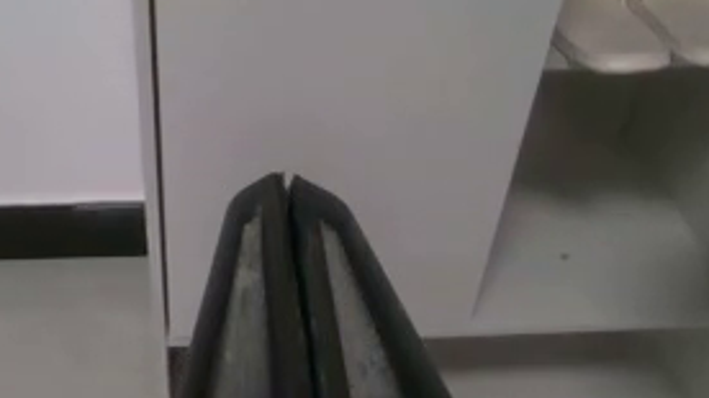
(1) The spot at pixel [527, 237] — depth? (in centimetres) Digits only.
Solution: 76.5
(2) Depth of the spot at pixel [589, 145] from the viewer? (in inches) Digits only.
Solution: 34.7
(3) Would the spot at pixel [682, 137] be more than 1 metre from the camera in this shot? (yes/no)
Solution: No
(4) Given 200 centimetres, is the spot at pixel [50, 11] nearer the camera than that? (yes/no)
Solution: Yes
